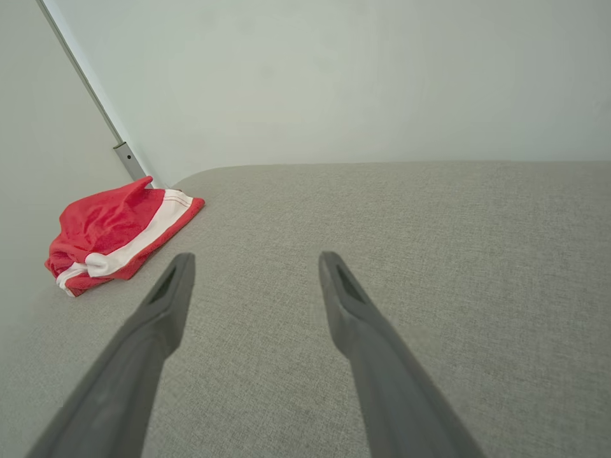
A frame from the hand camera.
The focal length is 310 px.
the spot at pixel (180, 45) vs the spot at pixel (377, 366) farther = The spot at pixel (180, 45)
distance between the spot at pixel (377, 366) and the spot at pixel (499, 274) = 0.17 metres
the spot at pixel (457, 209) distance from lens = 0.27 metres
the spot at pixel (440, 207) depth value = 0.28 metres
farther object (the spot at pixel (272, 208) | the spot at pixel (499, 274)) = The spot at pixel (272, 208)
